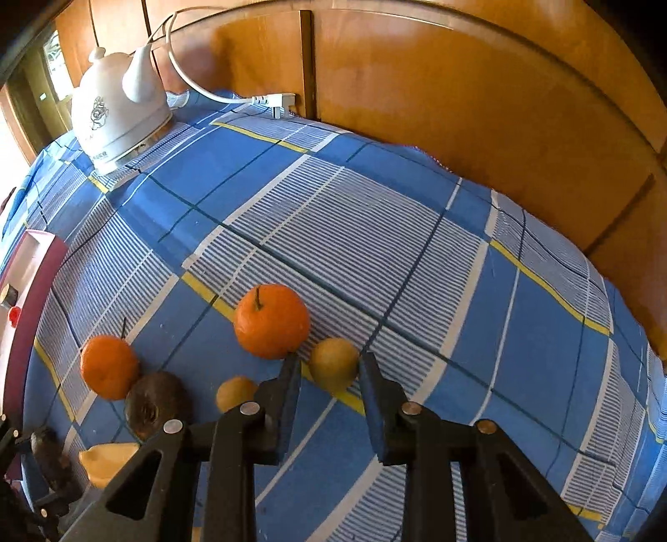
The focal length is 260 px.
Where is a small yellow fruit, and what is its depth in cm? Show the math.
Location: (334, 363)
Edges: (318, 386), (349, 340)
Size in the image = √((349 - 318)² + (386 - 340)²) = 55 px
True size ≈ 2.8 cm
Distance from the camera = focal length × true size / size in the image = 260 × 2.8 / 55 = 13.2 cm
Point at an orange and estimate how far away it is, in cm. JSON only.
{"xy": [272, 321], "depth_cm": 11.7}
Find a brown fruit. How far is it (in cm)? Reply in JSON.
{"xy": [154, 402], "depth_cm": 10.3}
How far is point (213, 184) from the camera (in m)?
0.20
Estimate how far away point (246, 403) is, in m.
0.08
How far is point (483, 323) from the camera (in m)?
0.15
